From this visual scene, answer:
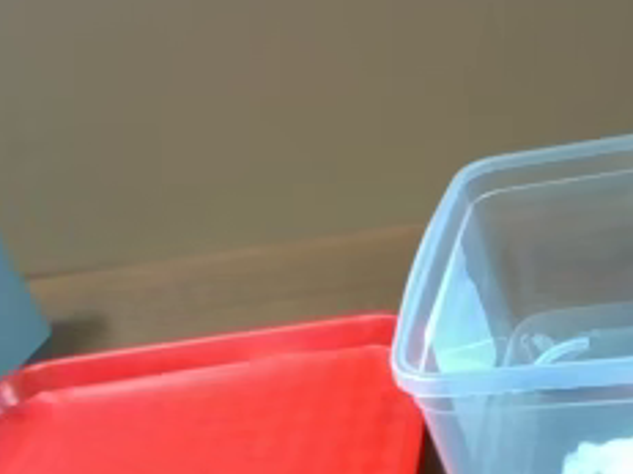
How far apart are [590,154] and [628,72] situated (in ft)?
0.617

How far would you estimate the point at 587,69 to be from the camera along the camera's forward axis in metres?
0.565

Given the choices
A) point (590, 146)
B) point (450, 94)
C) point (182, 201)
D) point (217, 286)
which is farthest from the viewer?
point (182, 201)

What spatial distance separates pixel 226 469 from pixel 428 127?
0.938 feet

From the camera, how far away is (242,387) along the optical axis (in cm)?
50.1

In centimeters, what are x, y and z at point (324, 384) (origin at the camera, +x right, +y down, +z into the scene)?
(0.6, 7.9, 47.8)

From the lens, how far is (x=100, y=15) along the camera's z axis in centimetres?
64.4

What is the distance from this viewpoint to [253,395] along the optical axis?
489 mm

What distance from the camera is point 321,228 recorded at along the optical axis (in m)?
0.674

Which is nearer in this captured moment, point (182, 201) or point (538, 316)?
point (538, 316)

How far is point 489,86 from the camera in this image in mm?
589

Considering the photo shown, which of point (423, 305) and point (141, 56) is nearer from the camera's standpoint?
point (423, 305)

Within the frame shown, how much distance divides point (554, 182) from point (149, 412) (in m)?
0.259

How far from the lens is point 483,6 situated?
0.566 m

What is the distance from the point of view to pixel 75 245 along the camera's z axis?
74.5cm

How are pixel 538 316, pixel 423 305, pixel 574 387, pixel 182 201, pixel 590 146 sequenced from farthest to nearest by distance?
1. pixel 182 201
2. pixel 538 316
3. pixel 590 146
4. pixel 423 305
5. pixel 574 387

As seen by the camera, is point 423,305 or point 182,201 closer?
point 423,305

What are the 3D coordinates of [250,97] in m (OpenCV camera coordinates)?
(-0.044, -0.099, 0.641)

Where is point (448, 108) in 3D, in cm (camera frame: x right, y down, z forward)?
(9.2, -8.8, 60.4)

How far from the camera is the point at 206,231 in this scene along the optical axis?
0.703 m

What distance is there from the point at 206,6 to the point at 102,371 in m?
0.252

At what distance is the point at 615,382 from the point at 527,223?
0.177 m

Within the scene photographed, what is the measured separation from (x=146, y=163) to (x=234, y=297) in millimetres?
140
